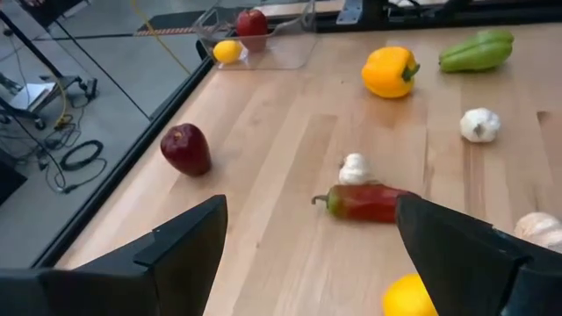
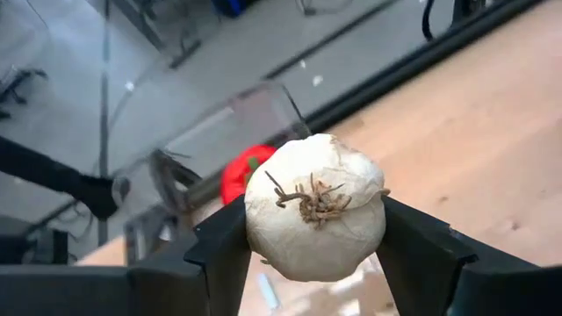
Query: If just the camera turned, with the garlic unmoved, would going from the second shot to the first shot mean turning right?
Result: no
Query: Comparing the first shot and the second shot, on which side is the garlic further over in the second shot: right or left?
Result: left
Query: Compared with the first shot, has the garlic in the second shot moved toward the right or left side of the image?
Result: left
